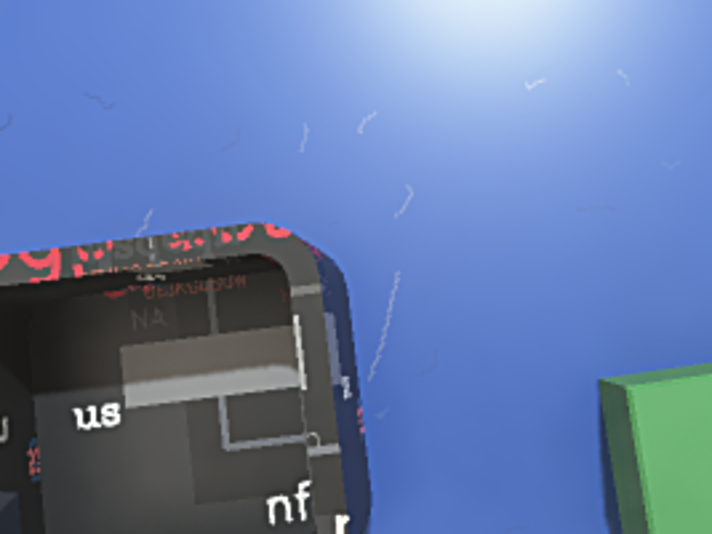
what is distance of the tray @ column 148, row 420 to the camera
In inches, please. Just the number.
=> 11.1
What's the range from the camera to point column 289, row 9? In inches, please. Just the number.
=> 11.4
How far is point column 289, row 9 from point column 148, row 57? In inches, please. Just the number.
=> 1.7
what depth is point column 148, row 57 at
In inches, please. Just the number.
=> 11.5
